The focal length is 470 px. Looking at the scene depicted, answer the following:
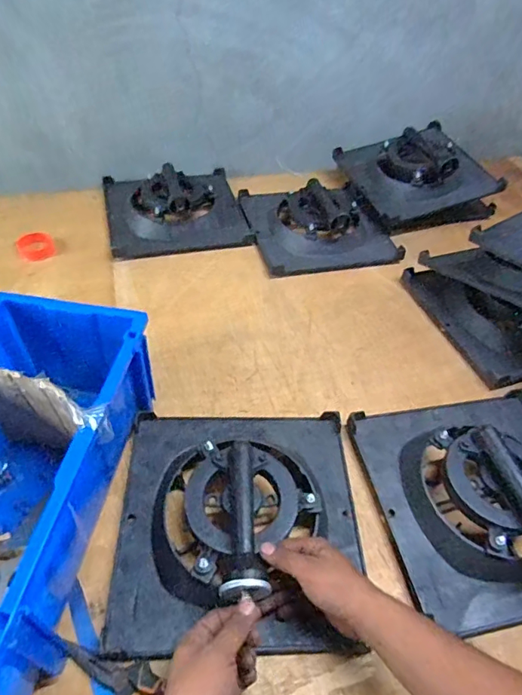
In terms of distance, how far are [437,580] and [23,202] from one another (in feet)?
3.528

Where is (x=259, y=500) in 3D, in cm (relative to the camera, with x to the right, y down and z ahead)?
(-0.1, 18.1, 55.4)

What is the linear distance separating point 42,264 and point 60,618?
0.643m

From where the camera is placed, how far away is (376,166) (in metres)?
1.105

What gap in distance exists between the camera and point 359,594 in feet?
1.449

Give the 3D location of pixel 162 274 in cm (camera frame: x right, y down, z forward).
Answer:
(-19.3, -14.4, 92.1)

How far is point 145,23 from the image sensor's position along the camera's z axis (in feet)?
2.980

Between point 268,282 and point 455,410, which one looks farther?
point 268,282

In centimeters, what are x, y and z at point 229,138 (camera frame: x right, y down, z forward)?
(-7.5, -50.0, 112.1)

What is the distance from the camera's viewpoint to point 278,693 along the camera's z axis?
0.486m

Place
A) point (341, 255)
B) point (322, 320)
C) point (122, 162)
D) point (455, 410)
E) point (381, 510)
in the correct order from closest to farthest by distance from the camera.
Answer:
point (381, 510), point (455, 410), point (322, 320), point (341, 255), point (122, 162)

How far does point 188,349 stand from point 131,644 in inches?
17.01

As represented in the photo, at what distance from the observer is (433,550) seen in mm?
585

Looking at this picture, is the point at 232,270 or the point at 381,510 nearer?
the point at 381,510

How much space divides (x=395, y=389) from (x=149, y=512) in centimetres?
43.0

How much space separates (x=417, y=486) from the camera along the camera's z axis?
621 mm

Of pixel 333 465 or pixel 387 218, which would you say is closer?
pixel 333 465

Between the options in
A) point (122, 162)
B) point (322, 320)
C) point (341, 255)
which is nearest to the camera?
point (322, 320)

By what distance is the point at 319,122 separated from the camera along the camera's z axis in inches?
45.00

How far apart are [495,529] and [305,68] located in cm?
100.1

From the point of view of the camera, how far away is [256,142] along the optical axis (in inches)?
45.14

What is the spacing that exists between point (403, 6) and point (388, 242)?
0.500 meters

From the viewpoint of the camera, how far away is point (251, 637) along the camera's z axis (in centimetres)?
44.4
